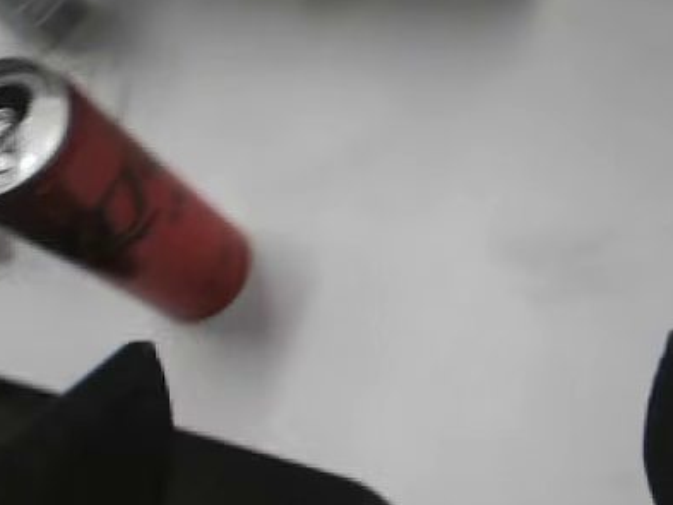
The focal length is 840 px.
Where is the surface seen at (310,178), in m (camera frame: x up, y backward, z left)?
(0.035, -0.398, 0.012)

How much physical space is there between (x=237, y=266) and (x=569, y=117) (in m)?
0.161

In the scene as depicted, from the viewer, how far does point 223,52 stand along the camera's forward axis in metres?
0.445

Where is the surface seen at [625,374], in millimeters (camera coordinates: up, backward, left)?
(-47, -315, -111)

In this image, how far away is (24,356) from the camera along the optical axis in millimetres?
418

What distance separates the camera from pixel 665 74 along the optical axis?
0.353 m

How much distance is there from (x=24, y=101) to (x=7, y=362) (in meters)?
0.194

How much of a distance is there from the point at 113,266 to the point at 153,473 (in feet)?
0.671

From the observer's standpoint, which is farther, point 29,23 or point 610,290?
point 29,23

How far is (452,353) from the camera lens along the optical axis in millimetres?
342

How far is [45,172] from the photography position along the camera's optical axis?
259 mm

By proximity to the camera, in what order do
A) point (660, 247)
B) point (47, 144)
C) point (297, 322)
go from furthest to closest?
point (297, 322)
point (660, 247)
point (47, 144)

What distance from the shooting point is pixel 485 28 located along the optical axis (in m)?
0.395

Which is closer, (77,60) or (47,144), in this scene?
(47,144)

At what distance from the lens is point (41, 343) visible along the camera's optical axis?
1.370 ft

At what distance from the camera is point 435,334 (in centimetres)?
34.8

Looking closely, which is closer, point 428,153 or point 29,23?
point 428,153

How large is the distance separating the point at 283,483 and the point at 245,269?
96 mm

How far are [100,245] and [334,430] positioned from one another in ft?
0.398

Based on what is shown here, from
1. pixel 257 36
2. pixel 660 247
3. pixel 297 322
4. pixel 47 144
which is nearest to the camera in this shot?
pixel 47 144

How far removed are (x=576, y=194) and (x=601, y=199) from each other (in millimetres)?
11

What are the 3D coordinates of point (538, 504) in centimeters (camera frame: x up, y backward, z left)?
(-9.4, -31.0, -7.5)

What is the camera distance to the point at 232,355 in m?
0.379
